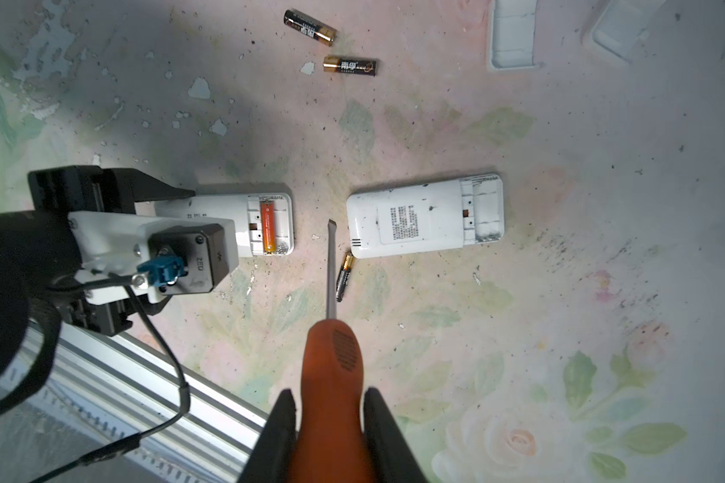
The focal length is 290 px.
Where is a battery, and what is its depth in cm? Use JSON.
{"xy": [303, 22], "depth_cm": 23.6}
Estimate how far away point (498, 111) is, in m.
0.239
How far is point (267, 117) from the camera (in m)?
0.260
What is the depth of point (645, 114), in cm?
22.8
